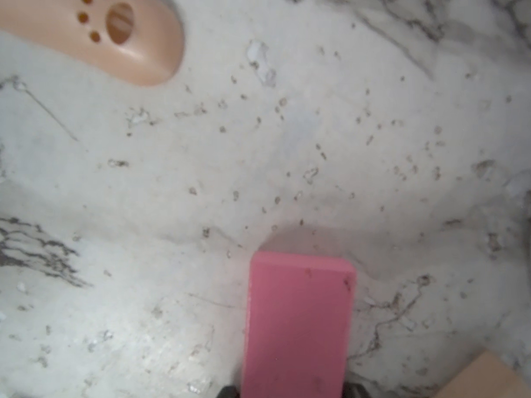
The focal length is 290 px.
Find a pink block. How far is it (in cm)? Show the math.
Position in the image: (301, 289)
Endpoints: (244, 360), (344, 369)
Size in the image = sqrt((344 - 244)**2 + (369 - 360)**2) = 100 px
Physical size ~ 2.8 cm
Distance = focal length * physical size / size in the image = 290 * 2.8 / 100 = 8.1 cm
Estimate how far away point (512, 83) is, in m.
0.086
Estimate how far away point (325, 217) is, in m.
0.090
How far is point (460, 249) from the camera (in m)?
0.093
